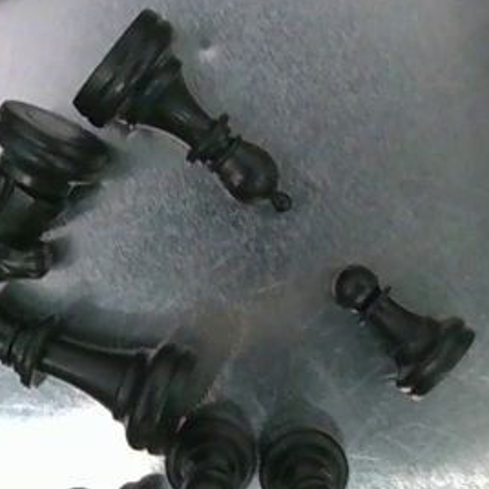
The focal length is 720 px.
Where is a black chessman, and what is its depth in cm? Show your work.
Location: (135, 88)
Opposite edges: (110, 52), (259, 202)
Size in the image = √((259 - 110)² + (202 - 52)²) = 211 px
Actual size ≈ 3.2 cm
Distance from the camera = focal length × actual size / size in the image = 720 × 3.2 / 211 = 10.9 cm
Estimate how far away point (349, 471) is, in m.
0.125
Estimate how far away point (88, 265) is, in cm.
12.2
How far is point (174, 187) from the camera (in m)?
0.122
